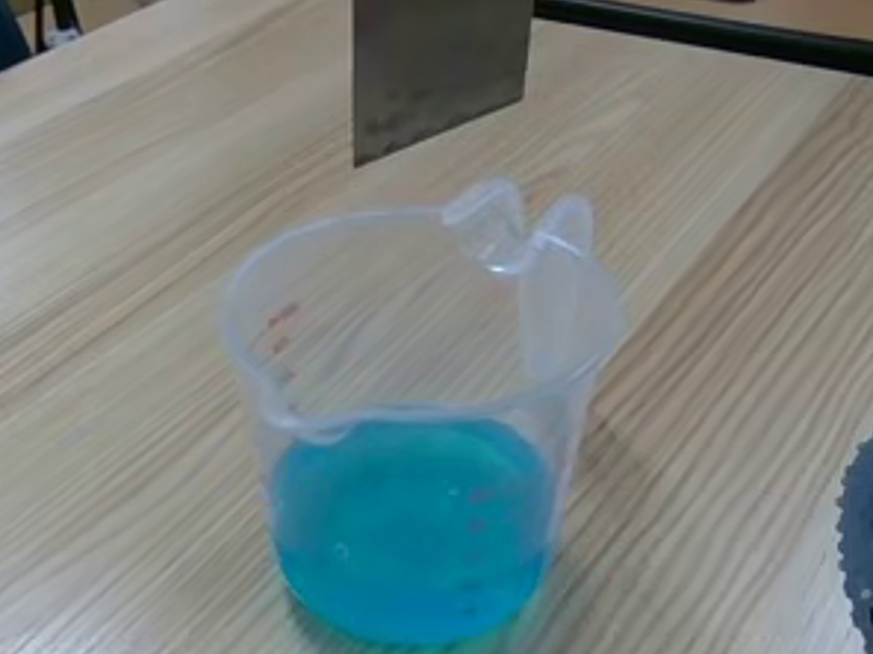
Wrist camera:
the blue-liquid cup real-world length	11.1 centimetres
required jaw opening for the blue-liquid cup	7.8 centimetres
